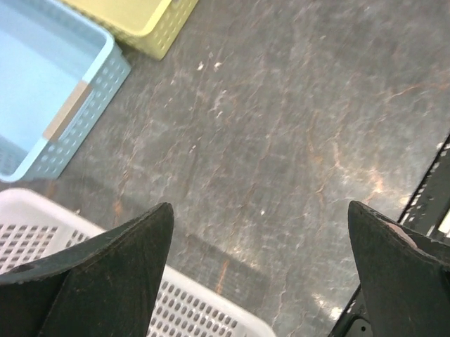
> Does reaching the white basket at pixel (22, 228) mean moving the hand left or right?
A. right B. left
B. left
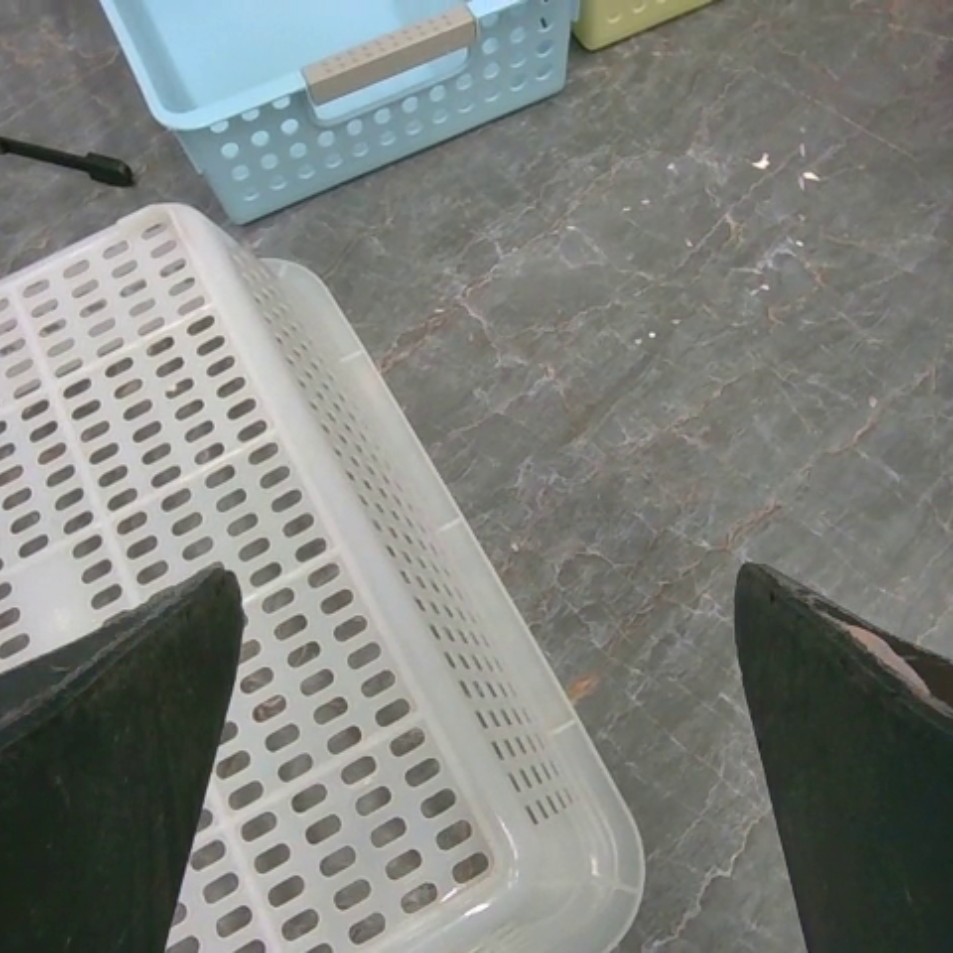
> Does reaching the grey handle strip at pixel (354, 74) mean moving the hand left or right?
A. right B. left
B. left
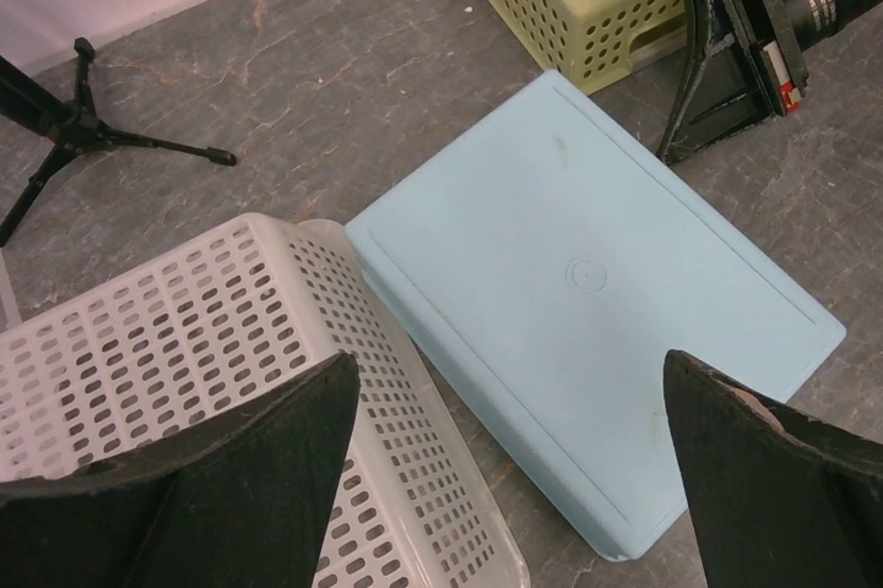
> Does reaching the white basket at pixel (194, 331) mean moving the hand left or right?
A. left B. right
A. left
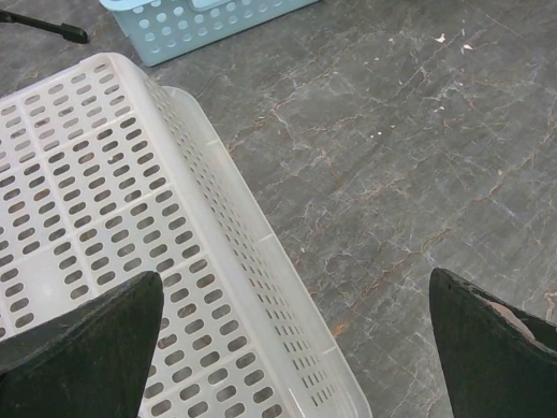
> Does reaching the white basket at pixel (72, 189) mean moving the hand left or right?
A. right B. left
B. left
